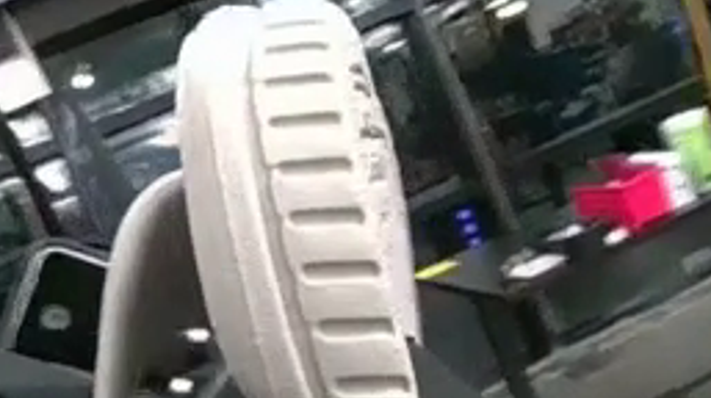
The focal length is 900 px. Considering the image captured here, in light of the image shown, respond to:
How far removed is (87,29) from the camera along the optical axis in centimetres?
374.3

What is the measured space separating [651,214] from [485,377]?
147.2 centimetres

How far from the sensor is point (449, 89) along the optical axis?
13.702 feet

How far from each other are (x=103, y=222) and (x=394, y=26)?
1.567m

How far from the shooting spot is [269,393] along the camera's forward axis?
8.0 cm

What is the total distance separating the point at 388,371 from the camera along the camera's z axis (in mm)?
81

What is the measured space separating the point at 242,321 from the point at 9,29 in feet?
12.728

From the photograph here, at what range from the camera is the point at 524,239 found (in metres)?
2.827

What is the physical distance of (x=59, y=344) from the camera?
8.90 inches

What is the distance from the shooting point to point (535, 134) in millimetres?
4270

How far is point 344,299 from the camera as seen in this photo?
8.2 centimetres

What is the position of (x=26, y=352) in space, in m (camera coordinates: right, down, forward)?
(-0.085, 0.040, 0.223)

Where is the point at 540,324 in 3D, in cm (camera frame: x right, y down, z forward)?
(78.8, 55.1, 401.3)

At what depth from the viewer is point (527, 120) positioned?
13.987 feet

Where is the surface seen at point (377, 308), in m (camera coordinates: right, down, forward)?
(0.002, 0.010, 0.082)
